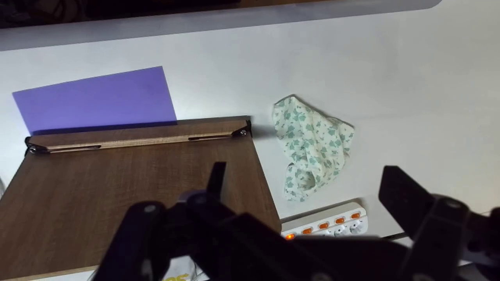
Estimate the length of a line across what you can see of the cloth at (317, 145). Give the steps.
Actual size ≈ 16.0 cm
Edge pixels: (284, 150), (351, 140)
Apparent size = √((351 − 284)² + (150 − 140)²) = 68 px
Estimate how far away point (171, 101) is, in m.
0.559
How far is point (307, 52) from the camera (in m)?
0.585
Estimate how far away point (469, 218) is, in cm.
11.2
